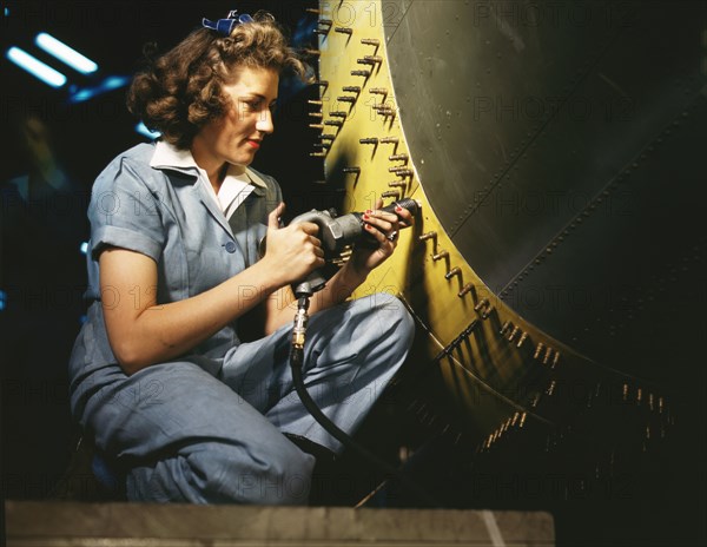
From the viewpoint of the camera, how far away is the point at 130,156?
1.52m

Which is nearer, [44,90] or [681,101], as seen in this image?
[681,101]

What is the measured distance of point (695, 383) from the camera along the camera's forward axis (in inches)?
45.9

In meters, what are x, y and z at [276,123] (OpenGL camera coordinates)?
(-0.28, 0.54, -2.30)

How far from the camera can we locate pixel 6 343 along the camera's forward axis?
219cm

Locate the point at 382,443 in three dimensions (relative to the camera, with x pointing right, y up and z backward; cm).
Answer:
(9, -51, -194)

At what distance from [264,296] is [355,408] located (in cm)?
34

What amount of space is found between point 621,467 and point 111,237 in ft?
3.80

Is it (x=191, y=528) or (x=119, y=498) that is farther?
(x=119, y=498)

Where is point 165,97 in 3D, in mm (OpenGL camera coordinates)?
(-485, 455, -1664)

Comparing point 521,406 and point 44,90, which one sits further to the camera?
point 44,90

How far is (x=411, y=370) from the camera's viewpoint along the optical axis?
1591 millimetres

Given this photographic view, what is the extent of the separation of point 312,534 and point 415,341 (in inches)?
31.1

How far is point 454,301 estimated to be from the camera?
1.40 metres

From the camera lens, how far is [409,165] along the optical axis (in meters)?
1.45

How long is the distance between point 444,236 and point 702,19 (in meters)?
0.61

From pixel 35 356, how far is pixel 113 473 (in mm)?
1023

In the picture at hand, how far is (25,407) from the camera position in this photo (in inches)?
85.4

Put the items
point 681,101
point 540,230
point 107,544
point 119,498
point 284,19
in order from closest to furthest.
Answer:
point 107,544 → point 681,101 → point 540,230 → point 119,498 → point 284,19

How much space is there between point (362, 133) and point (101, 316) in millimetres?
779

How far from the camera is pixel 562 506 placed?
5.80ft

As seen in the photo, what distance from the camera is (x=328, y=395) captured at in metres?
1.49

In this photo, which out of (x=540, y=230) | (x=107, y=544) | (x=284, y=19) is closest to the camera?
(x=107, y=544)
